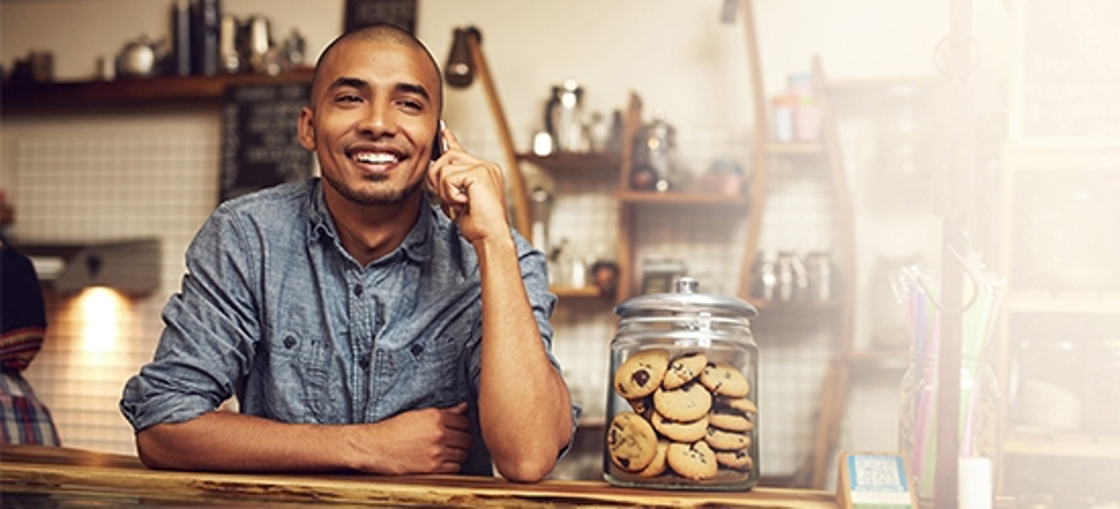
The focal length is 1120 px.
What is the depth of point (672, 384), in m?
1.444
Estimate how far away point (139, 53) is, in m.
4.820
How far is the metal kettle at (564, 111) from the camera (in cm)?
419.5
